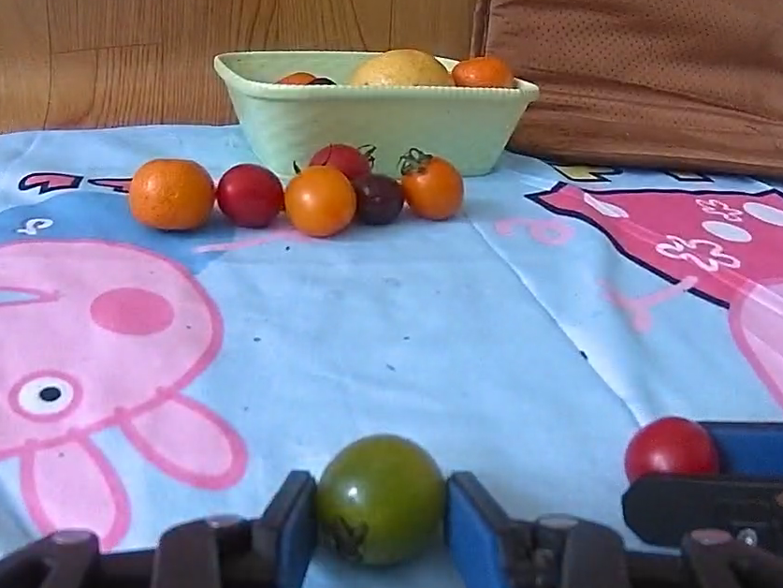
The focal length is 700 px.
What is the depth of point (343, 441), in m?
0.191
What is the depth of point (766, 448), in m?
0.168
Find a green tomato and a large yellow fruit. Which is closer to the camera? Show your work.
Green tomato: pixel (380, 497), depth ≈ 14.1 cm
Large yellow fruit: pixel (406, 66), depth ≈ 36.5 cm
Depths: 14.1 < 36.5
Answer: green tomato
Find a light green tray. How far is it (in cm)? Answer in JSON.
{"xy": [286, 122], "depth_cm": 34.0}
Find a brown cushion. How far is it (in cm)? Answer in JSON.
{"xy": [660, 20], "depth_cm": 54.0}
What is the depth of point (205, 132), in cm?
44.9
